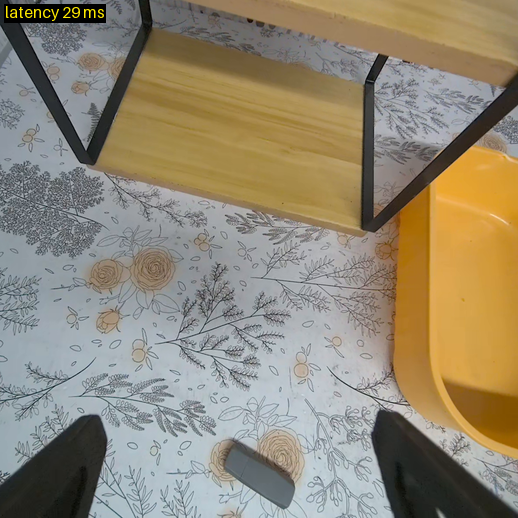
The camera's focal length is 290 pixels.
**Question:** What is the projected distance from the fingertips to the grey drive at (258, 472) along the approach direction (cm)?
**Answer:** 6.3

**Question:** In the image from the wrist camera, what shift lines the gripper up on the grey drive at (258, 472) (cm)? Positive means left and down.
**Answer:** -1.9, 14.0

